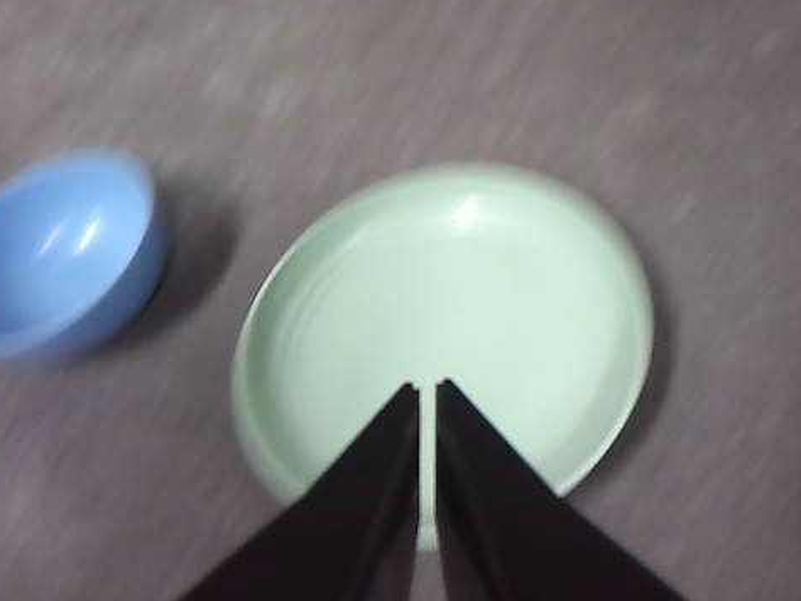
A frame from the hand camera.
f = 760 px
Would lining up on the blue bowl near 56,260 mean heading right? -> nope
from the fingertips, is the green plate near 475,276 under 200 millimetres away -> nope
Please estimate how far the blue bowl near 56,260 lies ahead of the gripper tips along its pointing axis. Roughly is fine. Use a full sentence. -> Only counting the approach direction, the blue bowl near 56,260 is forward of the fingertip plane by 338 millimetres.
